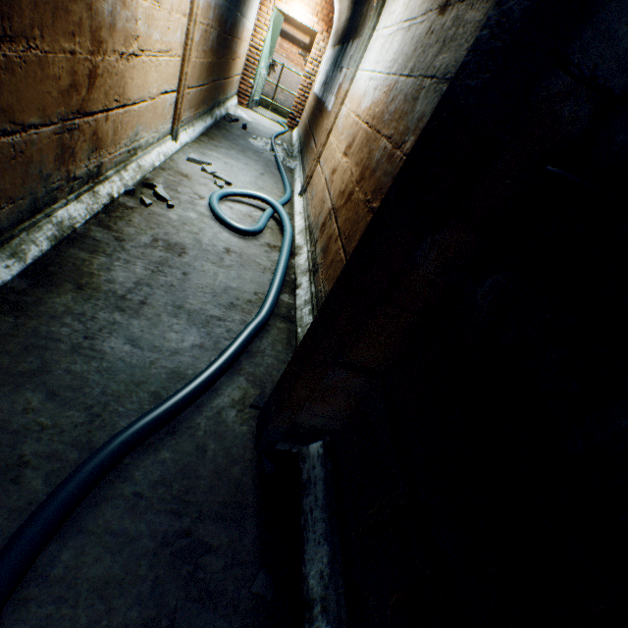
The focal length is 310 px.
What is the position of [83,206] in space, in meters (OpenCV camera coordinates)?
(-1.54, -0.72, 2.10)

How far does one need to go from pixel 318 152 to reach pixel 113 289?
3066mm

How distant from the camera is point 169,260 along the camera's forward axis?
2.21 meters

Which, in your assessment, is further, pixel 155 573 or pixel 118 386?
pixel 118 386

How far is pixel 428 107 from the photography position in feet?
5.03

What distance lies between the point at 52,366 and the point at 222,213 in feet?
6.39

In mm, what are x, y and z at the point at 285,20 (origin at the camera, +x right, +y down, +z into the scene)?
(-975, -9900, 10578)

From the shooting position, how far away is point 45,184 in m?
1.72

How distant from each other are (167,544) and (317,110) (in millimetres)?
6361

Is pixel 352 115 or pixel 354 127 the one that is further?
pixel 352 115

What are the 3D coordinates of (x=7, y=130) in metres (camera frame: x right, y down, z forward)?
(-1.33, -0.79, 1.36)

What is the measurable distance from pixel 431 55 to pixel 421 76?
10cm

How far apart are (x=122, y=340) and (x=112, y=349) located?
0.08 m

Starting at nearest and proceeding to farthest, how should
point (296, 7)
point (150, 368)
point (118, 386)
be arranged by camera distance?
point (118, 386), point (150, 368), point (296, 7)

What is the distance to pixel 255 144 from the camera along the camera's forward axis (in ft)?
18.7

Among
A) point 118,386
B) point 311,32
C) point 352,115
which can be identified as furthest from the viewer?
point 311,32

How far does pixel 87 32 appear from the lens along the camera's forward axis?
5.48ft

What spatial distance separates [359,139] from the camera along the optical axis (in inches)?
98.3

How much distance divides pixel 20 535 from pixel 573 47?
5.84 feet

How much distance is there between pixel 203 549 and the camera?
1077 millimetres

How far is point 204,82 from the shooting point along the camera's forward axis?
443cm

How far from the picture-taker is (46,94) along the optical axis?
1.52 meters

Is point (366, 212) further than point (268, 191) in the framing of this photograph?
No
